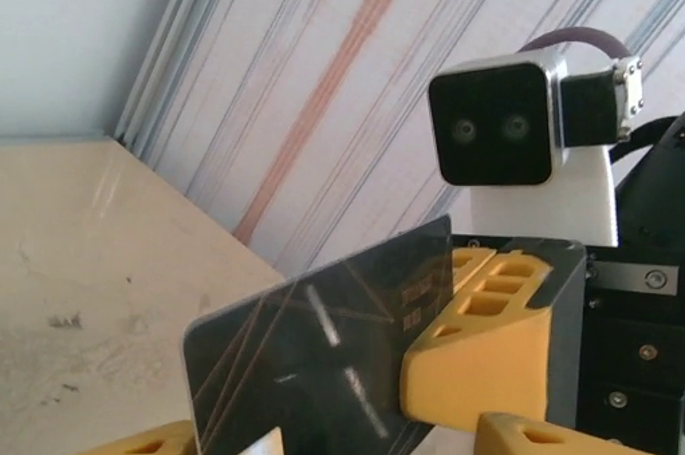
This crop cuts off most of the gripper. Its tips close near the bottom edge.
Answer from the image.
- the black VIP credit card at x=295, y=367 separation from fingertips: 1.6cm
